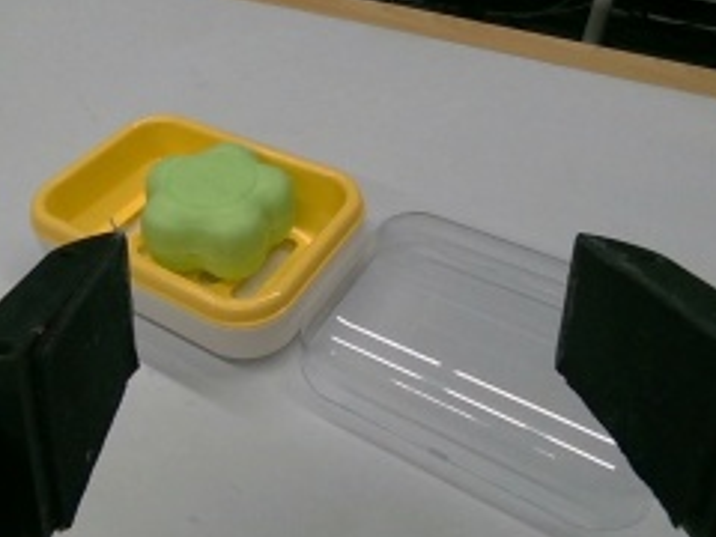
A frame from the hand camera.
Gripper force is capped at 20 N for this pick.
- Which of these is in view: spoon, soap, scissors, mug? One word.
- Soap
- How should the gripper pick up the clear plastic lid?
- Grip it gently by its opposite edges so the thin plastic doesn't flex or crack.
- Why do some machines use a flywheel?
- It stores rotational energy and smooths out changes in speed.
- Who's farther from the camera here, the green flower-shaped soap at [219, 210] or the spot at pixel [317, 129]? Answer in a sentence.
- Between the green flower-shaped soap at [219, 210] and the spot at pixel [317, 129], the one lying at greater depth is the spot at pixel [317, 129].
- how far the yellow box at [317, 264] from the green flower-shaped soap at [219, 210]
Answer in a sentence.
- The green flower-shaped soap at [219, 210] lies at a distance from the yellow box at [317, 264] of about 44 millimetres.
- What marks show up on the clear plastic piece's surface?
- bright white streaks of reflected light
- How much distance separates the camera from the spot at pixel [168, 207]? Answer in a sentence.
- The spot at pixel [168, 207] has a depth from the camera of 250 millimetres.
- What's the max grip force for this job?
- 20 N
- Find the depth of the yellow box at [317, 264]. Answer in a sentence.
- The estimated depth of the yellow box at [317, 264] from the camera is 249 millimetres.
